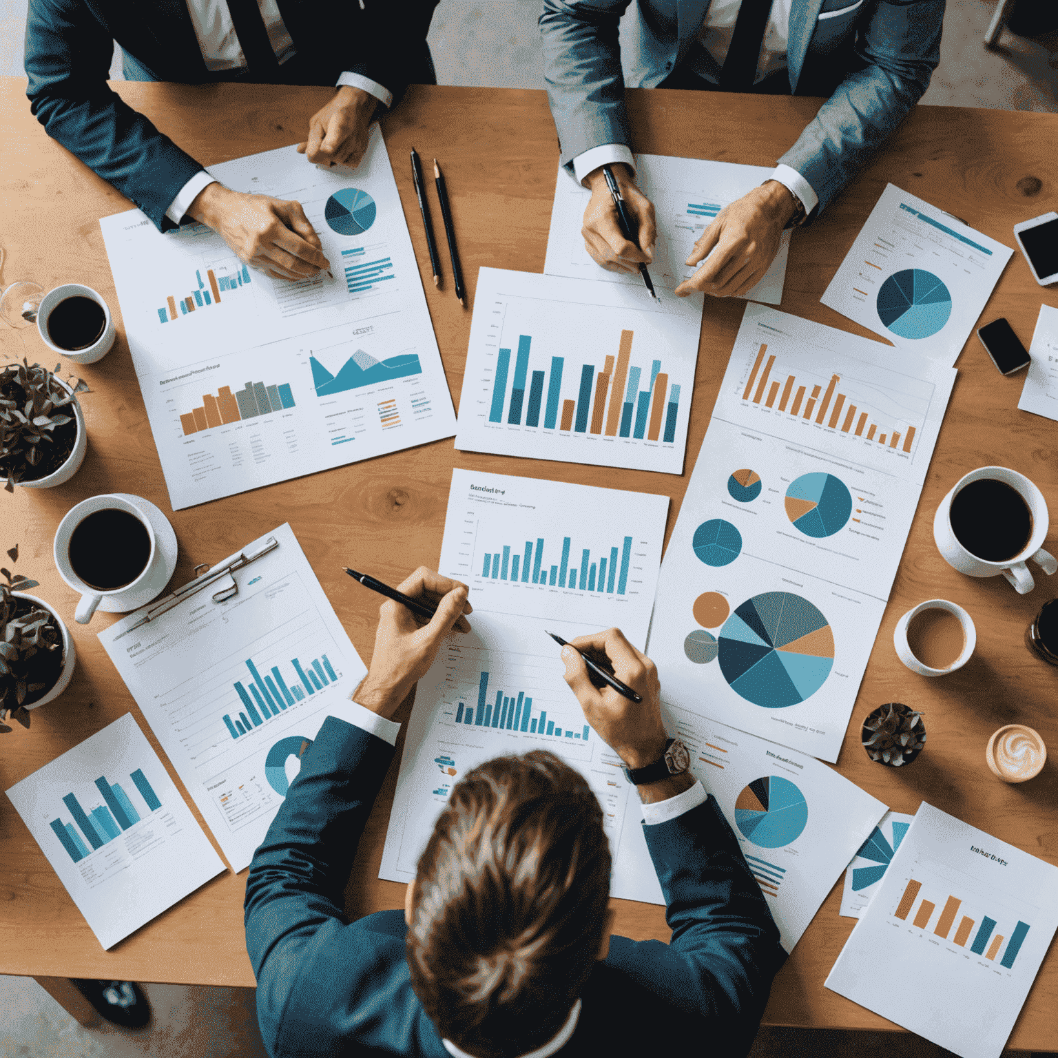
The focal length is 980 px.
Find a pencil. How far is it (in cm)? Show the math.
Position in the image: (449, 232)
Edges: (435, 158), (463, 305)
Size in the image = √((463 − 435)² + (305 − 158)²) = 150 px
Actual size ≈ 15.0 cm
Depth = focal length × actual size ÷ size in the image = 980 × 15.0 ÷ 150 = 98.0 cm
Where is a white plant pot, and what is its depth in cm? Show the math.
Position in the image: (66, 651)
Edges: (43, 599), (60, 693)
Size in the image = √((60 − 43)² + (693 − 599)²) = 96 px
Actual size ≈ 8.8 cm
Depth = focal length × actual size ÷ size in the image = 980 × 8.8 ÷ 96 = 89.8 cm
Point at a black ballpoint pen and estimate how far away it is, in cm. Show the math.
Position in the image: (426, 216)
Edges: (412, 147), (439, 284)
Size in the image = √((439 − 412)² + (284 − 147)²) = 140 px
Actual size ≈ 14.1 cm
Depth = focal length × actual size ÷ size in the image = 980 × 14.1 ÷ 140 = 98.7 cm
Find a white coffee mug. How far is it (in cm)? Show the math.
Position in the image: (63, 552)
Edges: (79, 623), (110, 493)
Size in the image = √((110 − 79)² + (623 − 493)²) = 134 px
Actual size ≈ 12.0 cm
Depth = focal length × actual size ÷ size in the image = 980 × 12.0 ÷ 134 = 87.8 cm
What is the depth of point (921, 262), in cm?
97.7
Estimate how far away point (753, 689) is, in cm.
91.4
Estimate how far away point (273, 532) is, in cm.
94.2
